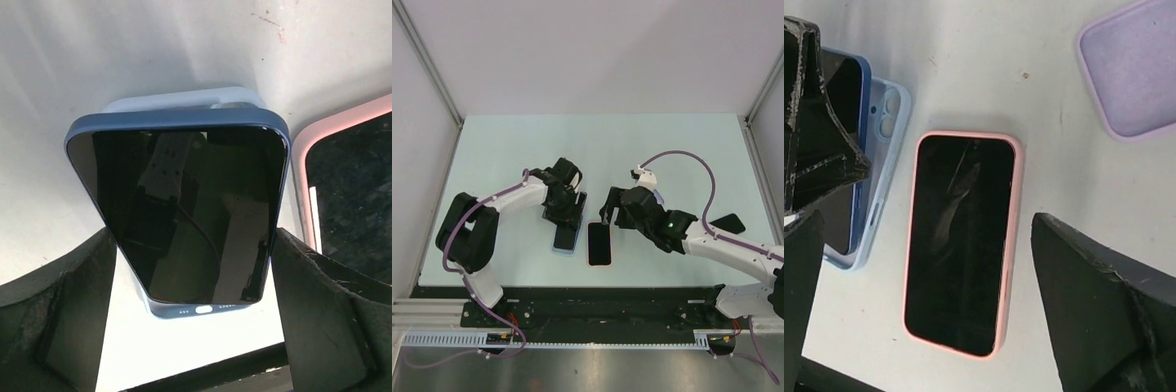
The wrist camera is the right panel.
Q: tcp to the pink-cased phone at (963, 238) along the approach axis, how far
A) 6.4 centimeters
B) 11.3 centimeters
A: A
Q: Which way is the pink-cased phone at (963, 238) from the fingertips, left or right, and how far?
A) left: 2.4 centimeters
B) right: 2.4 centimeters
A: B
